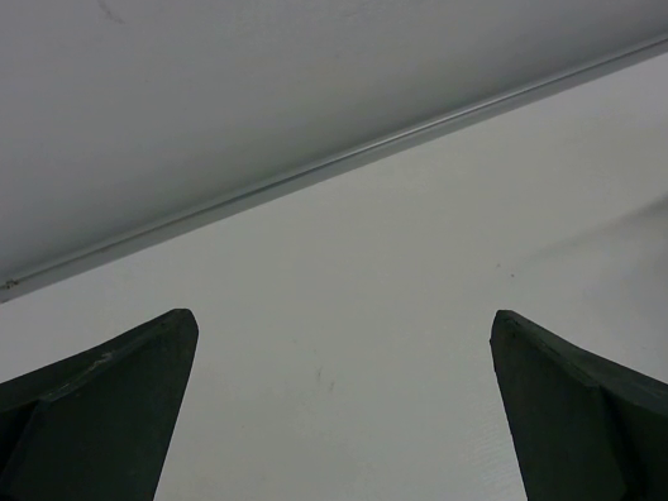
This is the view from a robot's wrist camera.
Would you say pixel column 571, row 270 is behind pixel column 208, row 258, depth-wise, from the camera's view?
no
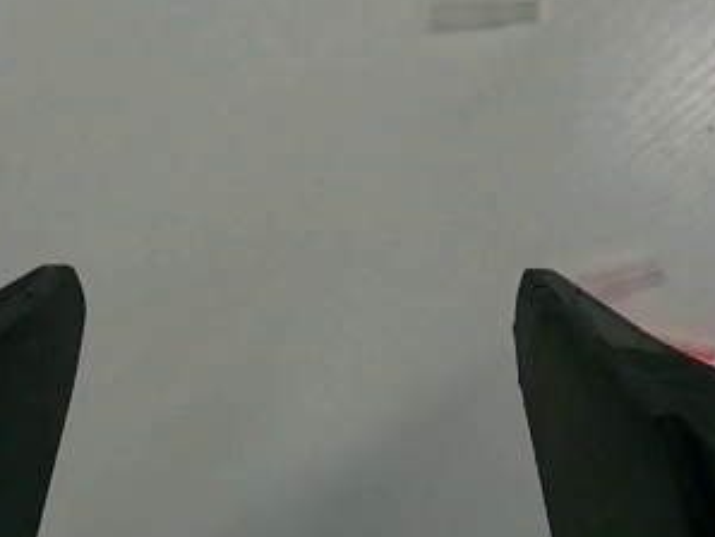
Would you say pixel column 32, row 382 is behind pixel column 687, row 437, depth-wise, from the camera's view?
yes
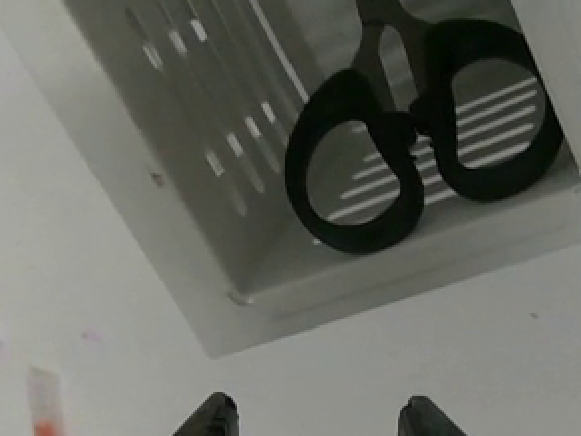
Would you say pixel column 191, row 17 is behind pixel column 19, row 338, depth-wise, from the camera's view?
no
